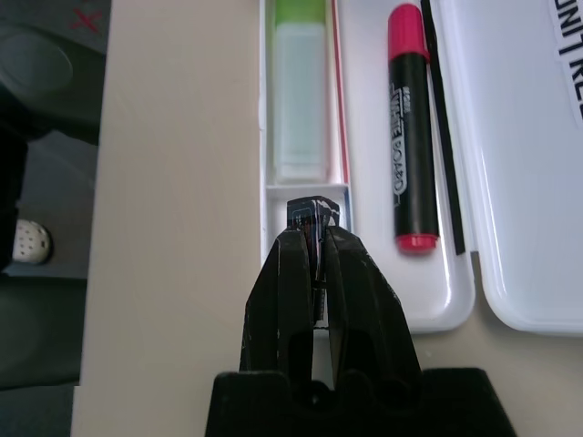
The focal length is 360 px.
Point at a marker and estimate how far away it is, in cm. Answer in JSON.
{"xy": [412, 149], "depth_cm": 15.4}
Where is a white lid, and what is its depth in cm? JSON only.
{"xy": [513, 106], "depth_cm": 14.0}
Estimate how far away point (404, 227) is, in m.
0.148
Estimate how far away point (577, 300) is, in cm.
11.2
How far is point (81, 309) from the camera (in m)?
0.318
